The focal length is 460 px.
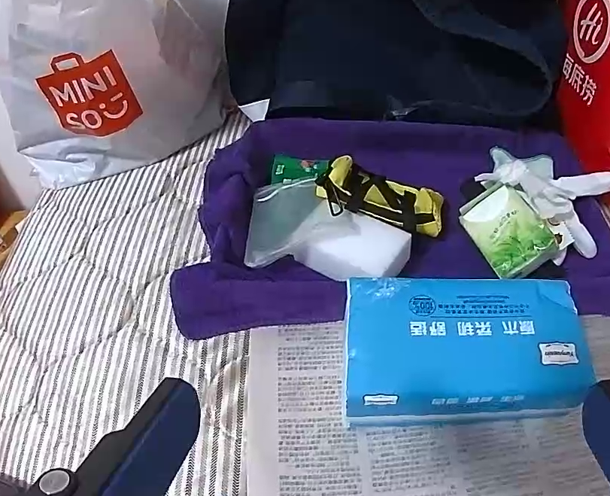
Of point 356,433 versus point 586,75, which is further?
point 586,75

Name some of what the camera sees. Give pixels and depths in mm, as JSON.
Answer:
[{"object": "bed", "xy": [97, 299], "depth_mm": 378}, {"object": "dark tote", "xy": [390, 13], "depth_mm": 456}, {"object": "white Miniso bag", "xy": [91, 44], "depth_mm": 342}]

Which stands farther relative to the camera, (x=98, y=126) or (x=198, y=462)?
(x=98, y=126)

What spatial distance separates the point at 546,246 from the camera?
32.0cm

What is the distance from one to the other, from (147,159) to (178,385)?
42.9cm

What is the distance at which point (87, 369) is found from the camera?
0.331 meters

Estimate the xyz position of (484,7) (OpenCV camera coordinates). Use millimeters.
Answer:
(178, -255, 411)

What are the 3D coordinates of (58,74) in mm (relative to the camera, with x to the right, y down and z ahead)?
(-233, -154, 361)

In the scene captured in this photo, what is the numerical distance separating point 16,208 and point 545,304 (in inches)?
33.56

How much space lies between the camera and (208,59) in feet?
1.589

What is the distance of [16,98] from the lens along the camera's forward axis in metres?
0.386

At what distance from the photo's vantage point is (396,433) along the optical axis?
0.923ft

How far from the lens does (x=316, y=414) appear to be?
0.296 metres

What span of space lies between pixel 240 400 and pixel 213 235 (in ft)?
0.428

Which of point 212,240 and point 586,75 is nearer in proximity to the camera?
point 212,240

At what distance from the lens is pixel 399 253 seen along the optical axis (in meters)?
0.338

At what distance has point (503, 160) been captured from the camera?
0.433 metres

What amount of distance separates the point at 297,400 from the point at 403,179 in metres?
0.241
